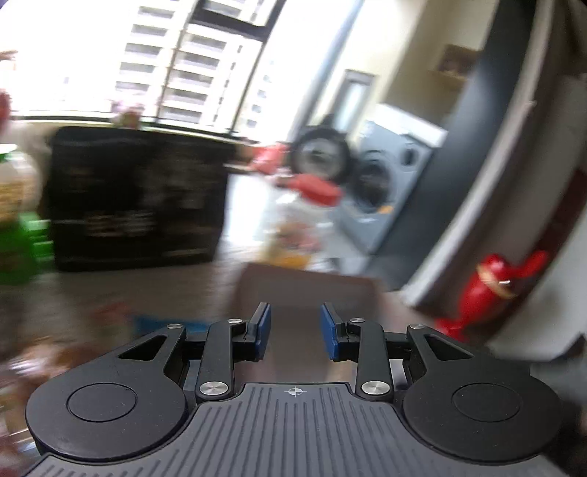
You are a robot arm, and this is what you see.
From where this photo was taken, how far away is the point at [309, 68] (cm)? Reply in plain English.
The camera sees the point at [309, 68] at a depth of 217.8 cm.
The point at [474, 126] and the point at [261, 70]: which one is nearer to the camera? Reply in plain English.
Between the point at [261, 70] and the point at [474, 126], the nearer to the camera turns out to be the point at [474, 126].
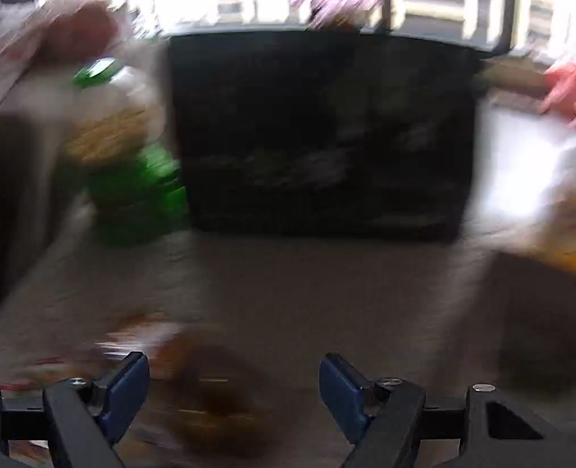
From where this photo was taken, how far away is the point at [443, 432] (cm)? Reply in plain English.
The camera sees the point at [443, 432] at a depth of 8.4 cm.
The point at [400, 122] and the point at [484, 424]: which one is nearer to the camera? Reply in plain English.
Between the point at [484, 424] and the point at [400, 122], the nearer to the camera turns out to be the point at [484, 424].
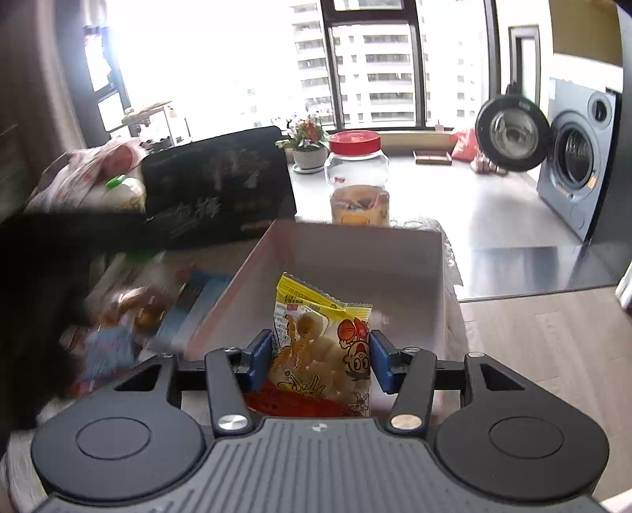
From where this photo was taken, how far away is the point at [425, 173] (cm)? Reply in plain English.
The camera sees the point at [425, 173] at a depth of 190.7 cm.
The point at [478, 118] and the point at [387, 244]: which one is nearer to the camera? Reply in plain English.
Between the point at [387, 244] and the point at [478, 118], the nearer to the camera turns out to be the point at [387, 244].
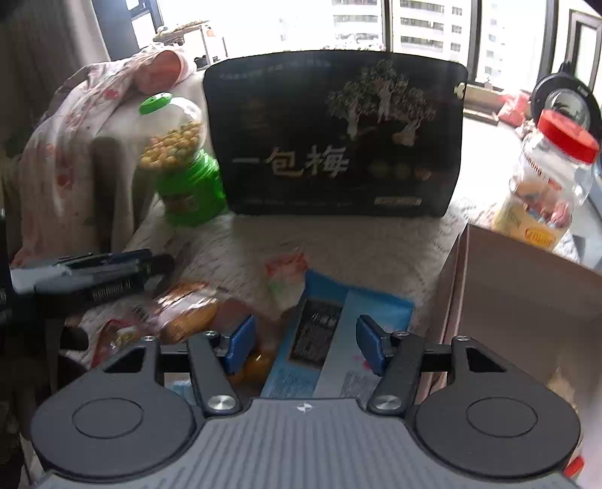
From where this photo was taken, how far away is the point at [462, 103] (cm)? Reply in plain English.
The camera sees the point at [462, 103] at a depth of 19.3 cm.
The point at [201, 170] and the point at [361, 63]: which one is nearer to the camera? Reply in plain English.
Between the point at [361, 63] and the point at [201, 170], the nearer to the camera turns out to be the point at [361, 63].
